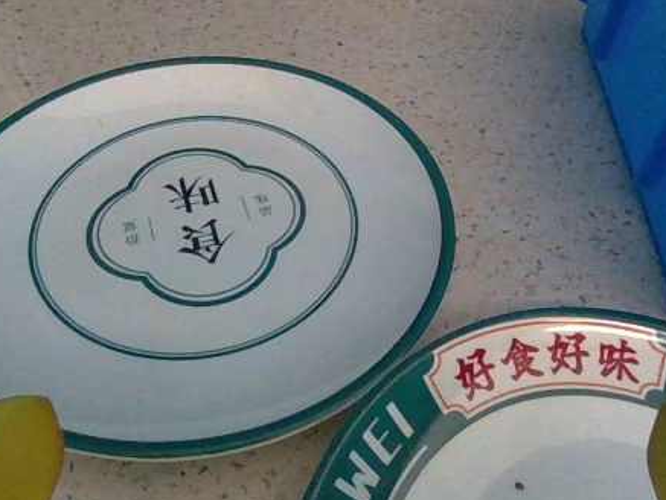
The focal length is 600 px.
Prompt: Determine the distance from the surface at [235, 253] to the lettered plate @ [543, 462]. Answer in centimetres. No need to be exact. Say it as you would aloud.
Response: Twelve centimetres.

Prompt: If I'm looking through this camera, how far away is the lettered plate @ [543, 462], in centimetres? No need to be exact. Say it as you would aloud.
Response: Seventeen centimetres.

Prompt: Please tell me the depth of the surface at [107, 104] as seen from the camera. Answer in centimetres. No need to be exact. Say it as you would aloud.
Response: Twenty-five centimetres.

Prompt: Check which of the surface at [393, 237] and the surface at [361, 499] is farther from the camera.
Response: The surface at [393, 237].

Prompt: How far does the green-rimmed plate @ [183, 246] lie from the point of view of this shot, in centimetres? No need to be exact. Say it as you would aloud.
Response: Twenty-one centimetres.

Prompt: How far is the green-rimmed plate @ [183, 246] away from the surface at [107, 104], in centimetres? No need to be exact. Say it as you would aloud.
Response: Eight centimetres.

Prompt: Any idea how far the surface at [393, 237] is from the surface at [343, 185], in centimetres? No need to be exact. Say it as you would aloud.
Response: Three centimetres.

